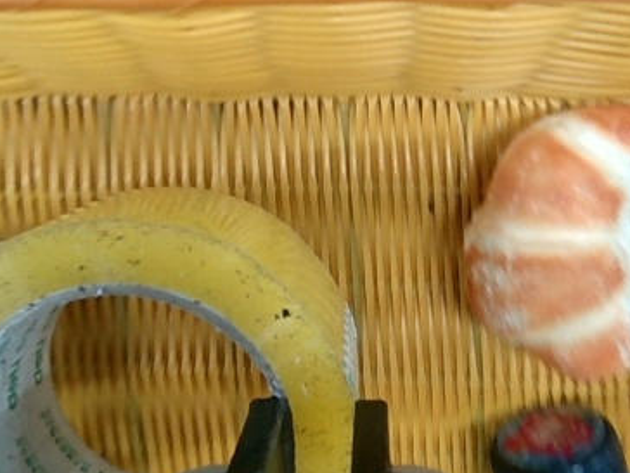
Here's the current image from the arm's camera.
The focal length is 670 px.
The spot at column 345, row 58 or the spot at column 340, row 155, farther from camera? -> spot at column 340, row 155
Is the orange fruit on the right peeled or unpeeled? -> Peeled
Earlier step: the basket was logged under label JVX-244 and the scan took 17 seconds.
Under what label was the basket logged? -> JVX-244
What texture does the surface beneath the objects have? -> It has a woven, ribbed texture like wicker.
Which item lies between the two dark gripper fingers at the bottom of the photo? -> The side of the yellow tape roll is between the gripper fingers.
